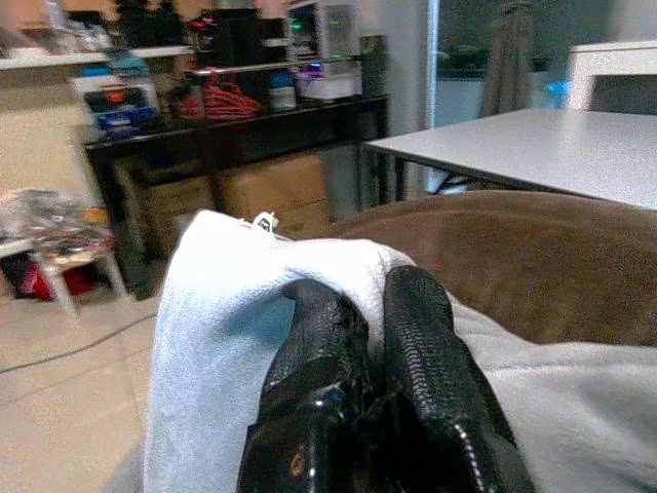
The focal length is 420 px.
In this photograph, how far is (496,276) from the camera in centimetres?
55.9

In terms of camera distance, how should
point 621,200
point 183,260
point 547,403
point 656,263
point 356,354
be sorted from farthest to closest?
point 621,200
point 656,263
point 183,260
point 547,403
point 356,354

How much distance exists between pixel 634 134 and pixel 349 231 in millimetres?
690

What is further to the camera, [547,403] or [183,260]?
[183,260]

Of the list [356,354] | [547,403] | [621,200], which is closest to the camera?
[356,354]

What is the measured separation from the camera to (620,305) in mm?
447

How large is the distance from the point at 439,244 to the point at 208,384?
56.2cm

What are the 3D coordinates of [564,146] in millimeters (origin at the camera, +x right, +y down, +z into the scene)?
(487, -200, 854)

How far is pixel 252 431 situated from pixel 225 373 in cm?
4.3

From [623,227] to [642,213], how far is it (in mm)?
44

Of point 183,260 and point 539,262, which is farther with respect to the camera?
point 539,262

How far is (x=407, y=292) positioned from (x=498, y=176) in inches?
28.23

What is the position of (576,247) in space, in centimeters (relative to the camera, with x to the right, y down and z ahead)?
(30.3, 0.4, 50.5)

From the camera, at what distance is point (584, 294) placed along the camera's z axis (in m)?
0.48

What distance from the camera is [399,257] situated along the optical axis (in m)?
0.09

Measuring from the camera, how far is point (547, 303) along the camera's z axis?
19.84 inches

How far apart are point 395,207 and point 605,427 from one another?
627mm

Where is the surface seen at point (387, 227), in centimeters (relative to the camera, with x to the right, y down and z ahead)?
(9.6, -2.6, 67.4)

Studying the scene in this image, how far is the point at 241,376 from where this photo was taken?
0.10 m

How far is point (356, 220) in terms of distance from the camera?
709 millimetres

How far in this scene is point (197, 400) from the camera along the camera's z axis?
0.11m

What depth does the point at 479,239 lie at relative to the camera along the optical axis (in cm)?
59.1

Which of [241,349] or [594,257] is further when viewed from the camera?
[594,257]
